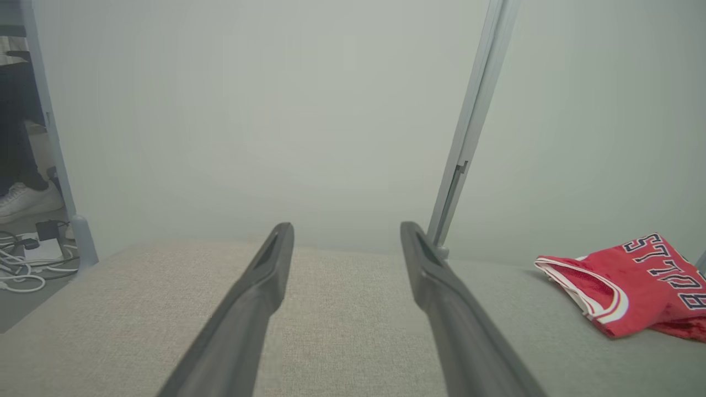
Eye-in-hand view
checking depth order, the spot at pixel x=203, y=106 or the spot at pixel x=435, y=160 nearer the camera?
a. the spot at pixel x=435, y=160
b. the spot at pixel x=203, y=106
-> b.
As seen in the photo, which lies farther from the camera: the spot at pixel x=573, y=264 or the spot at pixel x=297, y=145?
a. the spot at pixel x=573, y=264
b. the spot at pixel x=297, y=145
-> b.
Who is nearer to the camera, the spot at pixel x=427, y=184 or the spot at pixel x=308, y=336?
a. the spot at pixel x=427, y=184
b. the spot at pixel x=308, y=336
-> b.
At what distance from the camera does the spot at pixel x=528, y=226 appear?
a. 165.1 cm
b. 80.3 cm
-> b.
